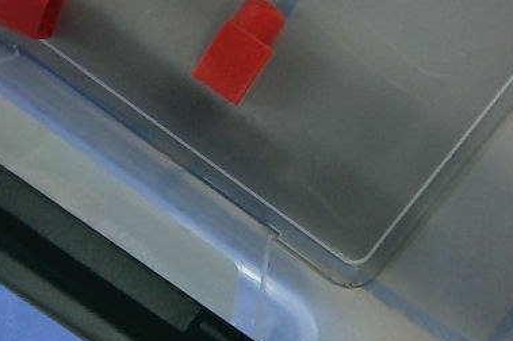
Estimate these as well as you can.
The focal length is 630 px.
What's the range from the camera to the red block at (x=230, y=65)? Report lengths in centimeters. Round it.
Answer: Maybe 34 centimeters.
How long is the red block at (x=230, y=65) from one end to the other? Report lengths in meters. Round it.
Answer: Looks like 0.06 meters.
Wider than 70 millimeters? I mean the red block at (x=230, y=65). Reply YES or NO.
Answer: NO
